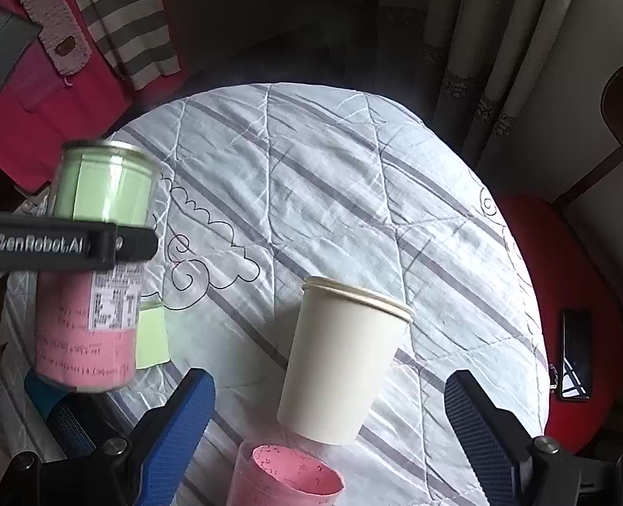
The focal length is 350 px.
In three-dimensional space, how far apart are the spot at pixel 121,96 and the worktop seen at 334,177? I need it in cm. Leave out the unit.
91.9

Where in the image do you see the table, and how far from the camera (in cm)?
334,211, 28.4 cm

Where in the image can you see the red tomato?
no red tomato visible

